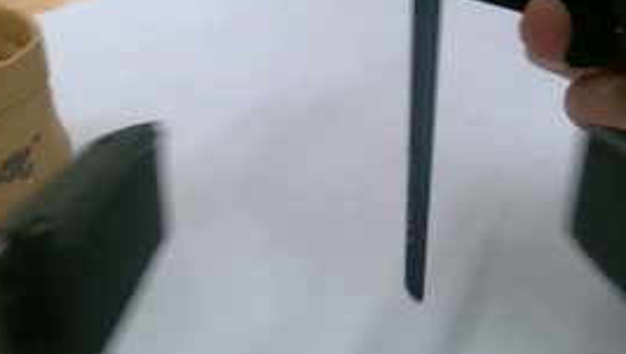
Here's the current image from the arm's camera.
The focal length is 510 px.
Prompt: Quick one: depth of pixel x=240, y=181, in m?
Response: 0.262 metres

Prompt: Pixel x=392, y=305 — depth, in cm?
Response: 21.5 centimetres

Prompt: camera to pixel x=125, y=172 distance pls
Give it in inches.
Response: 3.0 inches

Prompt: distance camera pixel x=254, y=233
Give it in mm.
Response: 237 millimetres

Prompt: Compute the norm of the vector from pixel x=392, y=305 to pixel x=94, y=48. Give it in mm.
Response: 269 millimetres

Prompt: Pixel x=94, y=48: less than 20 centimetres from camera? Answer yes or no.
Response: no

